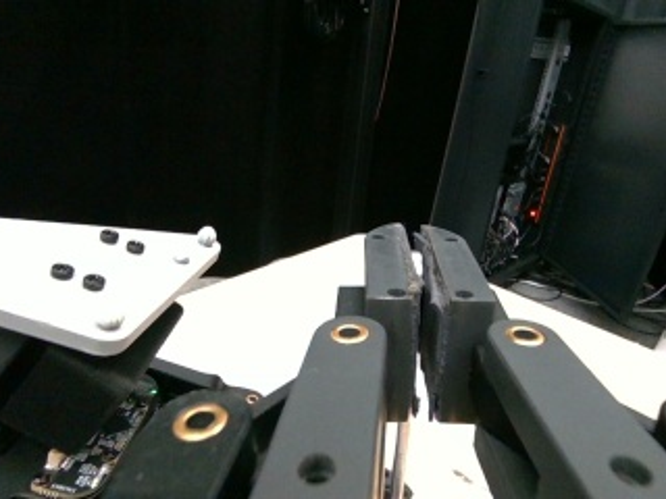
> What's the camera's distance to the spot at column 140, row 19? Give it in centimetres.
Roughly 112.0 cm.
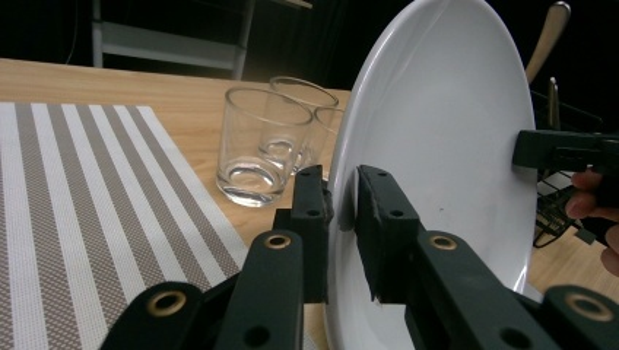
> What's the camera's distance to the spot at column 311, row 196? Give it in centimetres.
Roughly 8.8 cm.
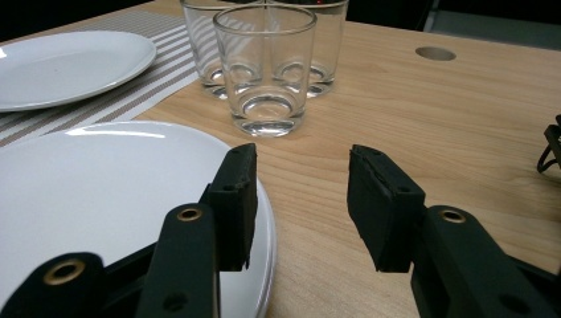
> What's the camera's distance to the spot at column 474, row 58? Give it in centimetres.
Roughly 36.1 cm.
